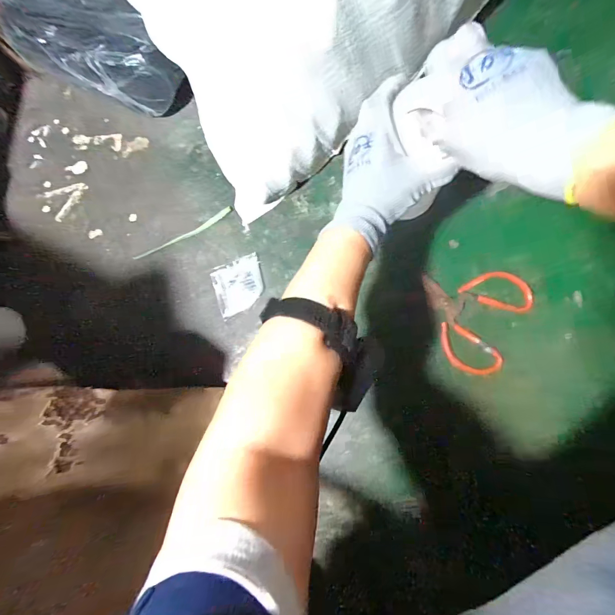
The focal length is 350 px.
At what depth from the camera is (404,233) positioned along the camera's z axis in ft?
1.699

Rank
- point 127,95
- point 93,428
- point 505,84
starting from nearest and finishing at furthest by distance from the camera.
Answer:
point 505,84 < point 93,428 < point 127,95

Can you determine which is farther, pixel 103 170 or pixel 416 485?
pixel 103 170

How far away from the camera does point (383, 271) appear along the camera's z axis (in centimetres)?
52.8

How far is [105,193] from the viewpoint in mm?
582

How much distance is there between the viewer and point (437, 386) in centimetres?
51.5

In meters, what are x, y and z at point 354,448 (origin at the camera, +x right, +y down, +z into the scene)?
(0.069, 0.208, 0.518)

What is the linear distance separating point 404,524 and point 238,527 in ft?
1.360

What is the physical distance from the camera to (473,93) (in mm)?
256

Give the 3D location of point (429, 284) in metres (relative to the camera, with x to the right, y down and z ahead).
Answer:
(0.176, -0.033, 0.507)

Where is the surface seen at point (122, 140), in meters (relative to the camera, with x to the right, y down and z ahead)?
(-0.312, -0.282, 0.595)

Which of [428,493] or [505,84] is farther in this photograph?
[428,493]

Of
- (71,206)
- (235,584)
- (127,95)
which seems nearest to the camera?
(235,584)

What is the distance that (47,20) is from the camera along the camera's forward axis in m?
0.506

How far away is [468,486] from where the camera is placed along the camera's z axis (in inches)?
19.12

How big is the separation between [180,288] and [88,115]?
1.137 ft

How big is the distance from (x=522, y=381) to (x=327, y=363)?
375 millimetres

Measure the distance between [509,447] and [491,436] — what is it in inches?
1.00

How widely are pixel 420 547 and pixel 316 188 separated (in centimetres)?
53.4

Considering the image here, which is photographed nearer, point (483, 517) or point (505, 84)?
point (505, 84)

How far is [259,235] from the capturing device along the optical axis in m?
0.555

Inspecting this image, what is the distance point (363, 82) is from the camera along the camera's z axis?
448 millimetres

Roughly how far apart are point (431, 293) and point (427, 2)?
1.135ft
